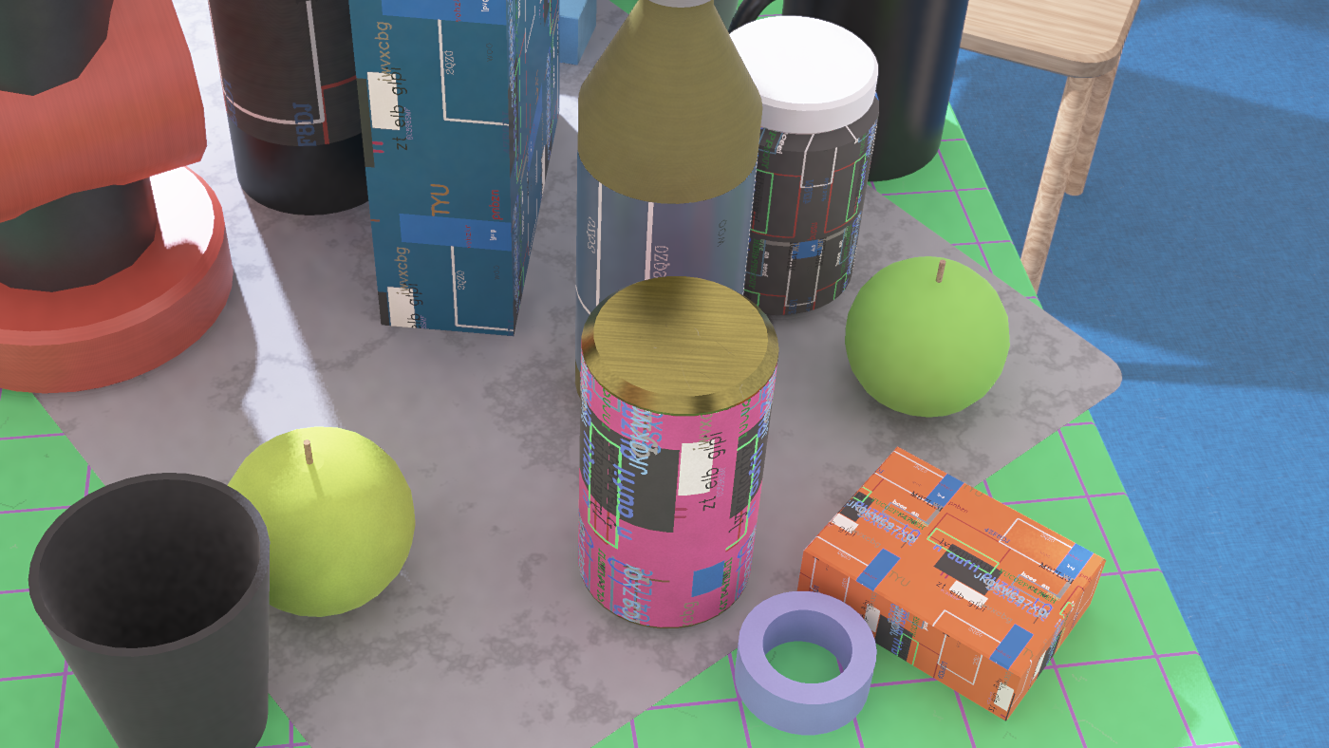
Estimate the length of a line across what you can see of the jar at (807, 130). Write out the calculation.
True size ≈ 12.5 cm
Opposite edges: (801, 17), (817, 308)
Size in the image = √((817 - 801)² + (308 - 17)²) = 291 px
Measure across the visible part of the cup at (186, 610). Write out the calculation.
True size ≈ 6.9 cm
Opposite edges: (35, 610), (269, 610)
Size in the image = 269 - 35 = 234 px
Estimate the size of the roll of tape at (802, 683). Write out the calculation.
True size ≈ 5.2 cm
Opposite edges: (796, 734), (814, 592)
Size in the image = √((814 - 796)² + (734 - 592)²) = 143 px
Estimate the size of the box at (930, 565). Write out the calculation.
True size ≈ 9.3 cm
Opposite edges: (839, 510), (1061, 643)
Size in the image = √((1061 - 839)² + (643 - 510)²) = 259 px
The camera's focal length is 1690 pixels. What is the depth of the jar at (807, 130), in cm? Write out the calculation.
Depth = focal length · true size / size in the image = 1690 · 12.5 / 291 = 72.6 cm
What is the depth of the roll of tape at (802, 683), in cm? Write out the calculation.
Depth = focal length · true size / size in the image = 1690 · 5.2 / 143 = 61.5 cm
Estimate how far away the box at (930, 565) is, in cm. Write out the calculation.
Depth = focal length · true size / size in the image = 1690 · 9.3 / 259 = 60.7 cm
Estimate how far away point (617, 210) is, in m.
0.62
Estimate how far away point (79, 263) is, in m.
0.68
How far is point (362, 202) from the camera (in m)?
0.79
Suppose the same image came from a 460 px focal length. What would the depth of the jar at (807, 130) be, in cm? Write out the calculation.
Depth = focal length · true size / size in the image = 460 · 12.5 / 291 = 19.8 cm
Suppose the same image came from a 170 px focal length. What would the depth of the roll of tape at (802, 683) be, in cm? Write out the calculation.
Depth = focal length · true size / size in the image = 170 · 5.2 / 143 = 6.2 cm
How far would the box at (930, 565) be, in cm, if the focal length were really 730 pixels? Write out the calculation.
Depth = focal length · true size / size in the image = 730 · 9.3 / 259 = 26.2 cm
